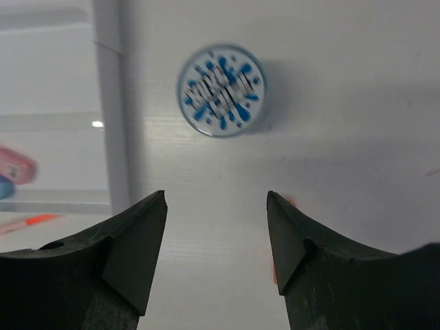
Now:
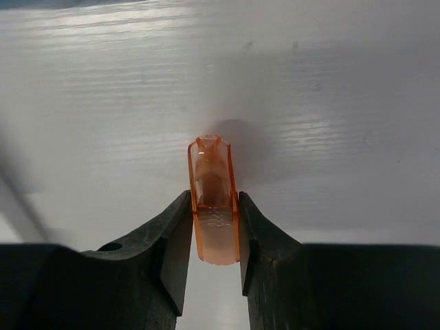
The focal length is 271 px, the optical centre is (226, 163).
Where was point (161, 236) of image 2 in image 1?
on the gripper
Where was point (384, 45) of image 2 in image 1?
[348, 163]
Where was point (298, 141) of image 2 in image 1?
[307, 208]
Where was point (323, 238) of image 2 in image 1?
hidden
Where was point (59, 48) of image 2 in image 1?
[194, 149]
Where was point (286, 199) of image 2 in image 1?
hidden
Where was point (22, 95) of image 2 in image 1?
[166, 168]
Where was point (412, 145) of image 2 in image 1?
[370, 216]
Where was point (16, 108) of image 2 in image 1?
[159, 175]
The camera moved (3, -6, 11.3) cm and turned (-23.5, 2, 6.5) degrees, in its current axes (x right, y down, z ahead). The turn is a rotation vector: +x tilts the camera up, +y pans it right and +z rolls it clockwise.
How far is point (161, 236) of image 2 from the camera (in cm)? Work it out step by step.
Same point in image 1: it moves with the camera, so can't triangulate
Depth by eye: about 8.4 cm
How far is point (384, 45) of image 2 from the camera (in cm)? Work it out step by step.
Same point in image 1: (348, 163)
Lens distortion: small
Corrected for the turn = (348, 163) rotated by (23.5, -2, -6.5) degrees = (341, 31)
Disparity in x = 341 - 384 = -43 px
Pixels from centre = 341 - 226 = 115 px
Depth = (focal length * move right - pixels from centre * move ahead) / disparity = (271 * 3 - 115 * 11.3) / (-43) = (813 - 1299.5) / (-43) = -486.5 / (-43) = 11.3 cm
